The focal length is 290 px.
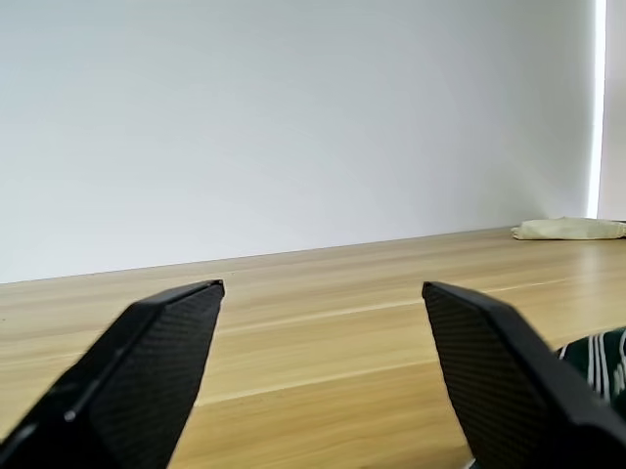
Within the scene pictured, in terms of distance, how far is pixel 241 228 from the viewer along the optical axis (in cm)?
60.4

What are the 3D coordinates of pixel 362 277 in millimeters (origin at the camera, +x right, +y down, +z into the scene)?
(67, 36, 440)

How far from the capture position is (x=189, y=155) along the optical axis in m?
0.553

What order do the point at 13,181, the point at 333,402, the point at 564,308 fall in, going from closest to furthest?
the point at 333,402, the point at 564,308, the point at 13,181

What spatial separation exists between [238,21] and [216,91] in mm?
120

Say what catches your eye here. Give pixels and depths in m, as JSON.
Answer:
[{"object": "plain white wall", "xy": [294, 117], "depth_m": 0.574}]

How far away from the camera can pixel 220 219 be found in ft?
1.940

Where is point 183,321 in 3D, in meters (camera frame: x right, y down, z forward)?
(-0.034, 0.017, 0.075)

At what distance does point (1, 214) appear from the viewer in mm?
520

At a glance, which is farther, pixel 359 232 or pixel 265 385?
pixel 359 232

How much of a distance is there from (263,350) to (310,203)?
410mm

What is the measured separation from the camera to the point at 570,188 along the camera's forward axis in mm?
766

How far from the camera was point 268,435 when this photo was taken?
16.7cm

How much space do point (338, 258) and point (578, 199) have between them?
0.699 m

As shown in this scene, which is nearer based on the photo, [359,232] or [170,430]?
[170,430]

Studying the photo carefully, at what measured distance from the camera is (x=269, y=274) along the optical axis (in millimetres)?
478

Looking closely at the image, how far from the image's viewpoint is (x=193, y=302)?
0.262 ft

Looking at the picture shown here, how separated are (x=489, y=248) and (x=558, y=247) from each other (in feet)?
0.387
